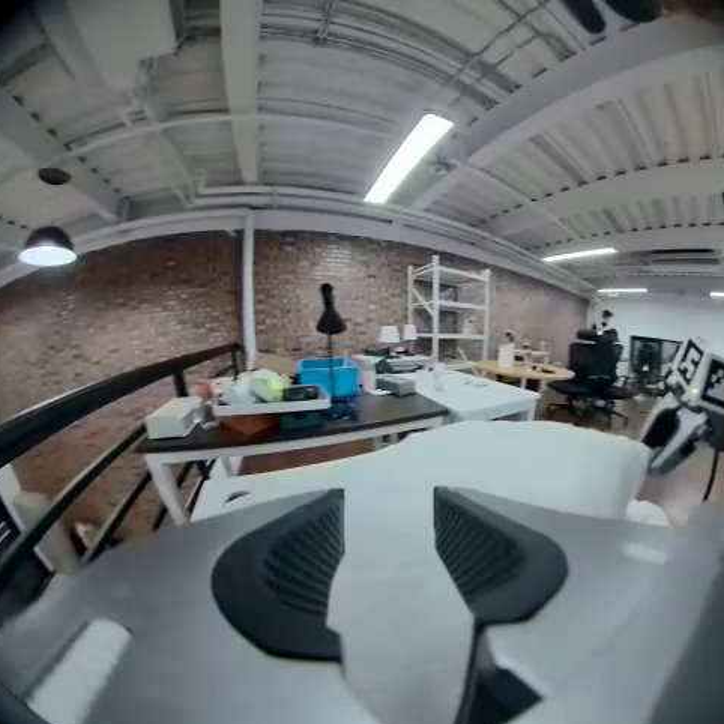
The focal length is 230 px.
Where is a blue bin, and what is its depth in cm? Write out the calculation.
Location: (313, 370)
Endpoints: (298, 377), (358, 377)
Size in the image = 358 - 298 = 60 px
Physical size ≈ 29.2 cm
Distance = focal length × physical size / size in the image = 230 × 29.2 / 60 = 111.9 cm
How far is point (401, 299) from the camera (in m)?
3.135
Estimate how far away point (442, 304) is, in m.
2.693
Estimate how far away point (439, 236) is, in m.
3.135
